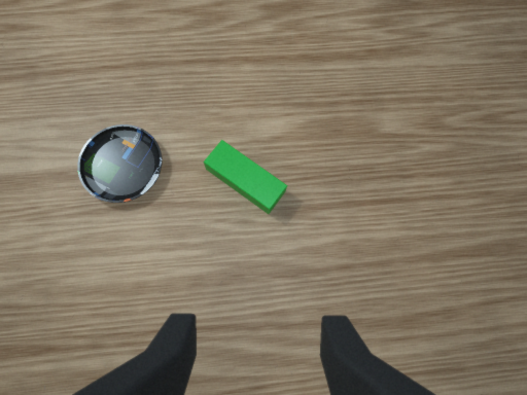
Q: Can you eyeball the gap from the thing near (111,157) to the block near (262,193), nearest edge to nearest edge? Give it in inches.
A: 1.6
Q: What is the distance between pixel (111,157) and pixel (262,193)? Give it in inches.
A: 6.1
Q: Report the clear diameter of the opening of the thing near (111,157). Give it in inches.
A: 2.9
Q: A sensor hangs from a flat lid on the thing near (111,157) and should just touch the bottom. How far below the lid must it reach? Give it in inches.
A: 0.4
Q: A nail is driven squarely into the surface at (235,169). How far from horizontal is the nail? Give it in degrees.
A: 90
